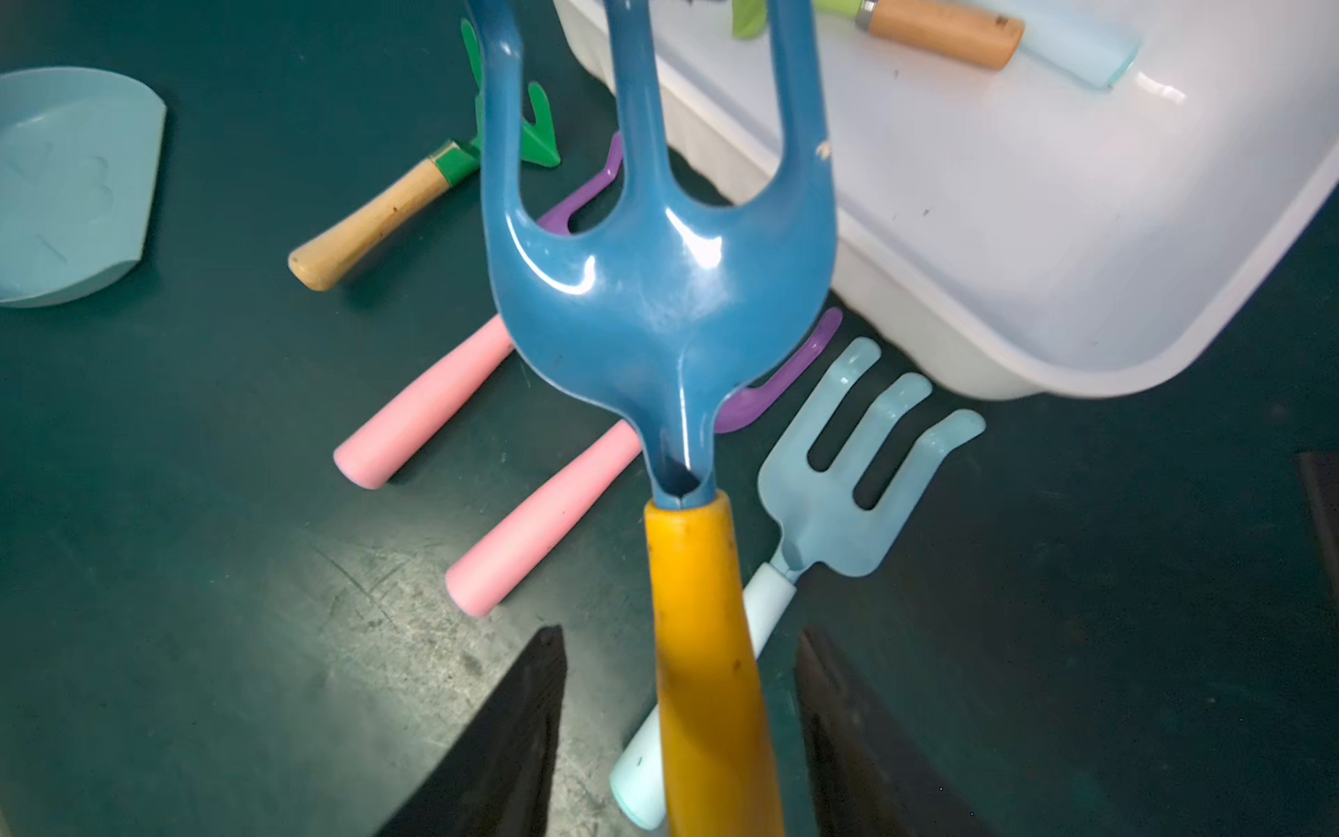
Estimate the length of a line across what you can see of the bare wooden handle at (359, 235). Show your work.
True span ~ 9.0 cm
Opposite edges: (299, 278), (444, 177)
Span in the image = sqrt((444 - 299)**2 + (278 - 177)**2) = 177 px
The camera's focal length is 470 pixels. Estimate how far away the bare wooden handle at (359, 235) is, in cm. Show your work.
Depth = focal length * true span / span in the image = 470 * 9.0 / 177 = 23.9 cm
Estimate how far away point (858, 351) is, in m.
0.245
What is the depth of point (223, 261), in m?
0.277
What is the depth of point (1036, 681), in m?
0.207
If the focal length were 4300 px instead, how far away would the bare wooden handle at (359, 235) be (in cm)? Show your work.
Depth = focal length * true span / span in the image = 4300 * 9.0 / 177 = 218.6 cm
